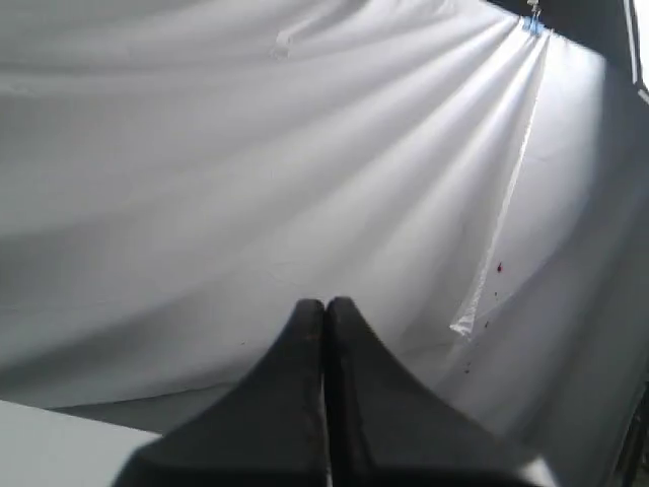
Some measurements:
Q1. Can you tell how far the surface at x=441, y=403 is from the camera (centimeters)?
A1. Approximately 7.0cm.

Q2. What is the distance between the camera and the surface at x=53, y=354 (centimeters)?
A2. 86.7cm, roughly.

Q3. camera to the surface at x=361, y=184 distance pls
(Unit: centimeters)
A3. Estimated at 99.4cm.

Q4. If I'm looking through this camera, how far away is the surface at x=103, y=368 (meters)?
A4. The surface at x=103, y=368 sits about 0.896m away.

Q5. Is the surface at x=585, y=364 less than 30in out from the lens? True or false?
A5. False.

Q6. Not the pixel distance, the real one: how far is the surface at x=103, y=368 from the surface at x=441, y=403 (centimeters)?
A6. ~95.0cm

